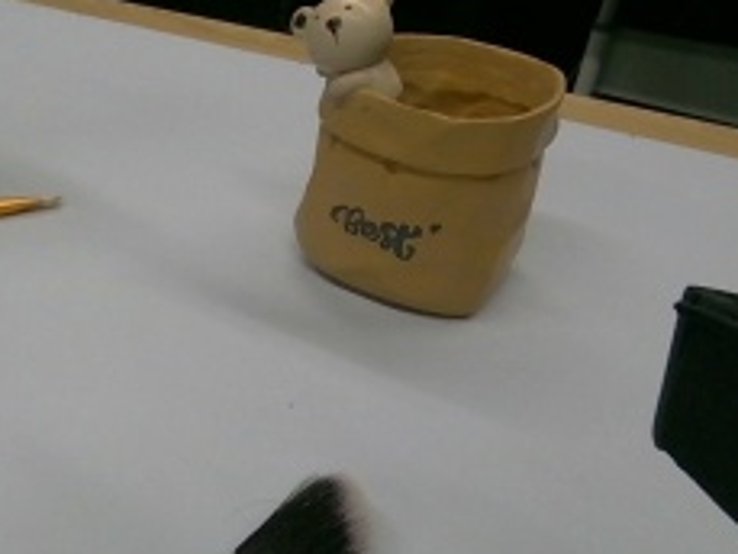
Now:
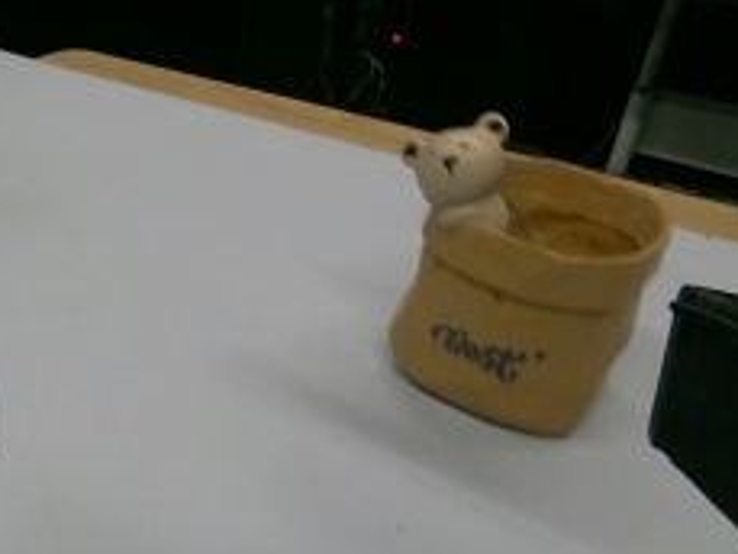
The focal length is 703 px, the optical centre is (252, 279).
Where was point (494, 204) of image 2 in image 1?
[384, 72]
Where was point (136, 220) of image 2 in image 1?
[54, 134]
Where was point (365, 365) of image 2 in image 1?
[274, 259]
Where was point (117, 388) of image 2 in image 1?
[17, 287]
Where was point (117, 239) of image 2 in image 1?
[32, 152]
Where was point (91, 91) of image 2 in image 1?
[19, 16]
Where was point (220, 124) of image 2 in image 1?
[150, 43]
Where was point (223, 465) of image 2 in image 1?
[119, 354]
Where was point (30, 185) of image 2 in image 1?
out of view
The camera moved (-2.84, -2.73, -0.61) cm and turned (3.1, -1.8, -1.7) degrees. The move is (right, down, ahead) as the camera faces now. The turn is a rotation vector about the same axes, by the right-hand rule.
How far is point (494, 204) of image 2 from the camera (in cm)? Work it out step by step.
In image 1: (384, 72)
Lens distortion: small
With the camera's turn undone = (384, 72) rotated by (-3.1, 1.8, 1.7) degrees = (410, 116)
Parallax in y = 116 - 204 = -88 px
Pixels from centre = 116 - 279 = -163 px
Depth = (focal length · move down - pixels from centre · move ahead) / parallax = (703 · (-2.73) - (-163) · (-0.61)) / (-88) = (-1919.19 - 99.43) / (-88) = -2018.62 / (-88) = 22.9 cm
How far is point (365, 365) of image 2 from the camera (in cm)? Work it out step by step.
In image 1: (274, 259)
Lens distortion: small
With the camera's turn undone = (274, 259) rotated by (-3.1, 1.8, 1.7) degrees = (296, 298)
Parallax in x = 296 - 365 = -69 px
Pixels from centre = 296 - 252 = 44 px
Depth = (focal length · move right - pixels from centre · move ahead) / parallax = (703 · (-2.84) - 44 · (-0.61)) / (-69) = (-1996.52 - (-26.84)) / (-69) = -1969.68 / (-69) = 28.5 cm
